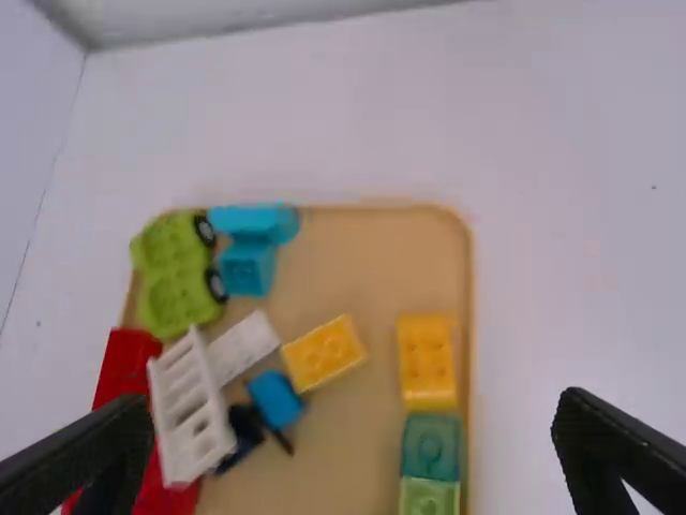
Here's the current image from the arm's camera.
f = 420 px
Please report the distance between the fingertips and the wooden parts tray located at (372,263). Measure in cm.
21.6cm
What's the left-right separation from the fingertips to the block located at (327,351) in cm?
left by 1.7cm
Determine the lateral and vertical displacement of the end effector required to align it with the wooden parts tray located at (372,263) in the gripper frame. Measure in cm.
right by 1.4cm, down by 6.4cm
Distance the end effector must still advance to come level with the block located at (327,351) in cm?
15.1cm
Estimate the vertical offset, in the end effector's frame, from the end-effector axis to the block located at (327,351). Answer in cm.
down by 10.1cm
